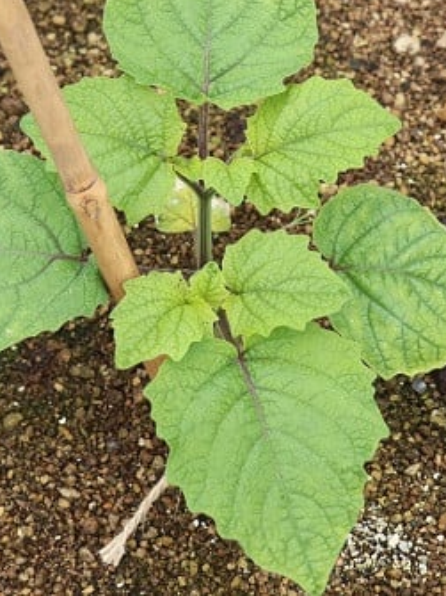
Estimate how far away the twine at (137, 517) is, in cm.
63.8
